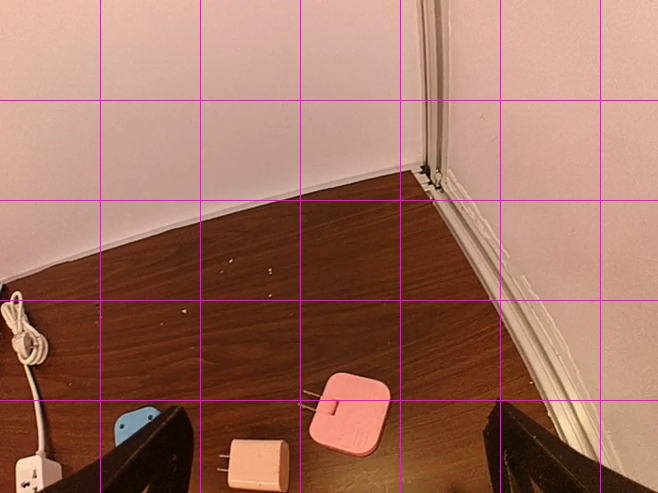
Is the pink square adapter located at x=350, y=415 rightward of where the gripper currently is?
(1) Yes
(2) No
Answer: 1
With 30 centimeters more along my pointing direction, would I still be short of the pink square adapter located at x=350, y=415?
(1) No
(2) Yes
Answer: 1
